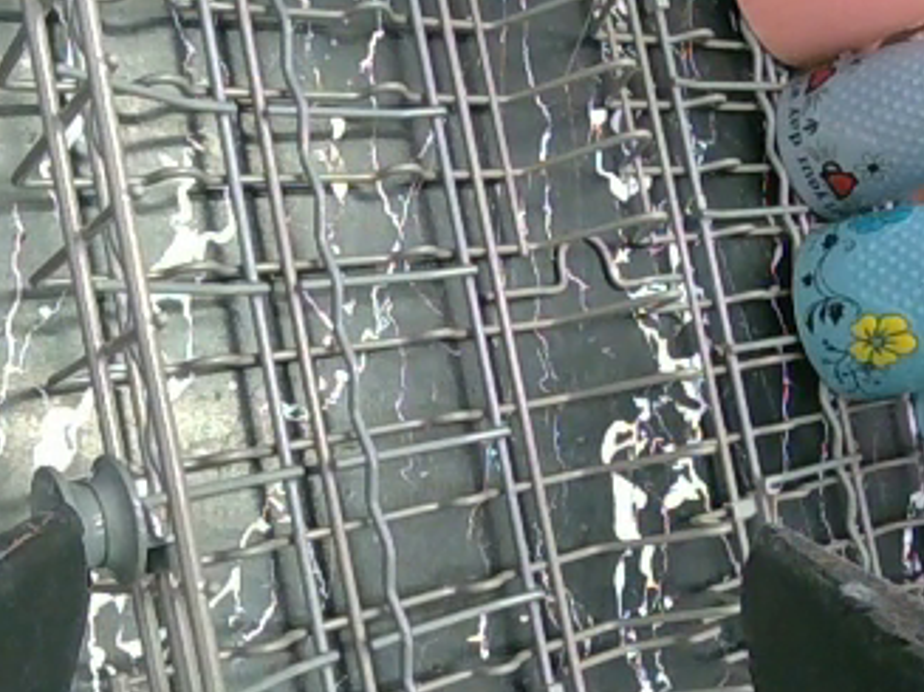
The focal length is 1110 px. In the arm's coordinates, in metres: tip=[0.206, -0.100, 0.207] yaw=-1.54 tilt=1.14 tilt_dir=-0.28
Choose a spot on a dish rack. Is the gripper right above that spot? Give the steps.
Dish rack: pixel (397, 94)
Where the gripper would land: (144, 558)
Error right in the picture ≈ 0.115 m
Error up in the picture ≈ 0.171 m
Picture right, in the arm's axes = (cos(yaw), sin(yaw)) = (cos(-1.54), sin(-1.54)) = (0.031, -1.000)
Picture up, in the arm's axes = (-sin(yaw), cos(yaw)) = (1.000, 0.031)
Move = error right × picture right + error up × picture up = 0.115 × (0.031, -1.000) + 0.171 × (1.000, 0.031) = (0.175, -0.110) m
Target = tip + move = (0.206, -0.100) + (0.175, -0.110) = (0.381, -0.210) m
Length of the move = √(0.175² + (-0.110)²) = 0.207 m
Lined up (within 0.02 m)? 0.207 ≥ 0.02, so no
